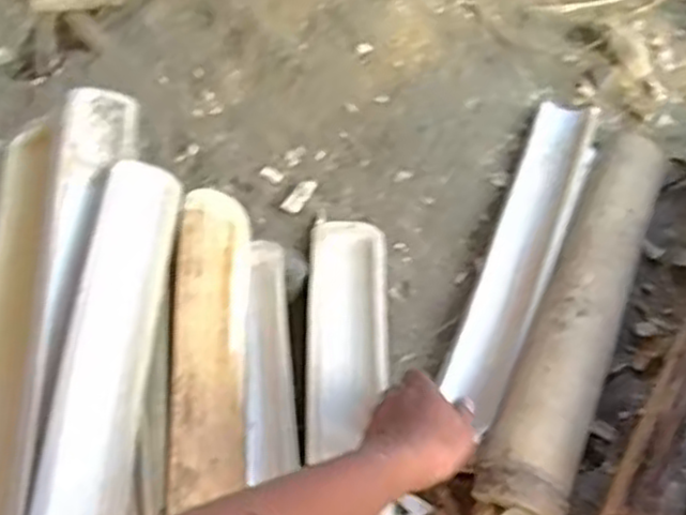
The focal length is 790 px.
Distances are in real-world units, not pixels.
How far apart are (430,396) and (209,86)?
53.9 cm

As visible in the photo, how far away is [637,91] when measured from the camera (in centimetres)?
88.5

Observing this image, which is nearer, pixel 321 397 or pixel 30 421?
pixel 30 421

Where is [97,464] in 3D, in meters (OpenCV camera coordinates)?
(-0.165, 0.140, 0.534)

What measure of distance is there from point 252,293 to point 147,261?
0.292 feet

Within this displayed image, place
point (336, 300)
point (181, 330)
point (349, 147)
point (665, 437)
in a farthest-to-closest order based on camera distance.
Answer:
point (349, 147) → point (336, 300) → point (181, 330) → point (665, 437)

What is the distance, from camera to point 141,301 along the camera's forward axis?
2.052 feet

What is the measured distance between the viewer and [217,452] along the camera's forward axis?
586 mm

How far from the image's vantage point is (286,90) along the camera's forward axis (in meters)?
0.93

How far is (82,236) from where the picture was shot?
0.66 metres

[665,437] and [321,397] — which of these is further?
[321,397]

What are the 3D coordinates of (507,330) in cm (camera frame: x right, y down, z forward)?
(14.5, 6.4, 68.6)

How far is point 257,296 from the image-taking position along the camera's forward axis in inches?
27.04

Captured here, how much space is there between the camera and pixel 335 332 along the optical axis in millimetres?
699

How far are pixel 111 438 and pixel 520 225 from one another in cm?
42.5

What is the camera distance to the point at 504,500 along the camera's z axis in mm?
553

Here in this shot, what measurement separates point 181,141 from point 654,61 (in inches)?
21.00

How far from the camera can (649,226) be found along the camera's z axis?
0.78 metres

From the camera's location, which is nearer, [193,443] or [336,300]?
[193,443]

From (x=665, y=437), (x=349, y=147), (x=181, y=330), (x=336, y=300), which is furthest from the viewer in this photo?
(x=349, y=147)

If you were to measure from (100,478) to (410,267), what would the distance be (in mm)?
358

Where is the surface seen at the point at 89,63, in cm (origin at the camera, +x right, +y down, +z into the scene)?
(-29.1, -21.9, 99.3)

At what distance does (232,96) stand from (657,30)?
497 mm
